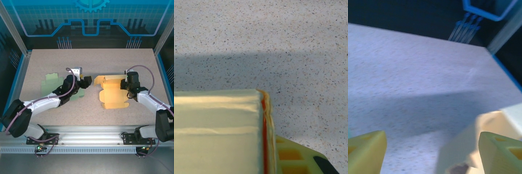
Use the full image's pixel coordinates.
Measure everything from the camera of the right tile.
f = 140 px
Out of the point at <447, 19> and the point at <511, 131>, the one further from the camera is the point at <447, 19>.
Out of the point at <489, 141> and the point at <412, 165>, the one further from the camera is the point at <412, 165>.
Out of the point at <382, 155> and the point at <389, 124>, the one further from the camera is the point at <389, 124>.
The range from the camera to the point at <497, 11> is 60 cm.
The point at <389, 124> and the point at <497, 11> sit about 62 cm from each other.
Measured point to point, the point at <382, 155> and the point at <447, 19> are 55 cm apart.
